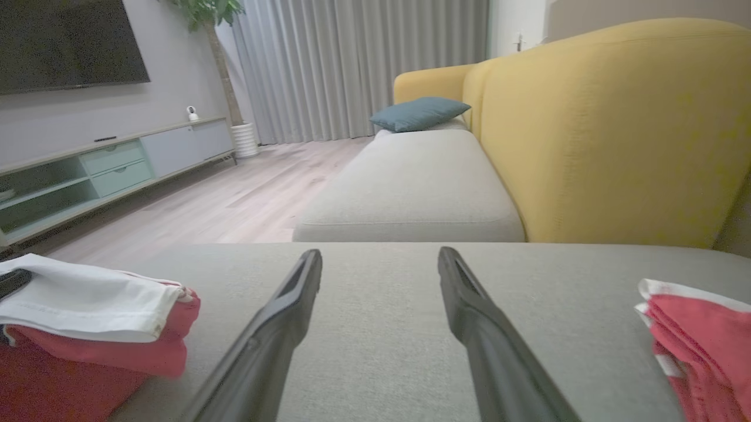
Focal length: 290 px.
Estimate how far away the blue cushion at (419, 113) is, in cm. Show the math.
Physical size ≈ 51.5 cm
Edges: (377, 125), (462, 102)
Apparent size = √((462 − 377)² + (125 − 102)²) = 88 px
Distance from the camera = focal length × physical size ÷ apparent size = 290 × 51.5 ÷ 88 = 169.7 cm
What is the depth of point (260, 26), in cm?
338.7
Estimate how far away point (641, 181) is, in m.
0.467
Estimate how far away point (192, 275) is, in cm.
48.0
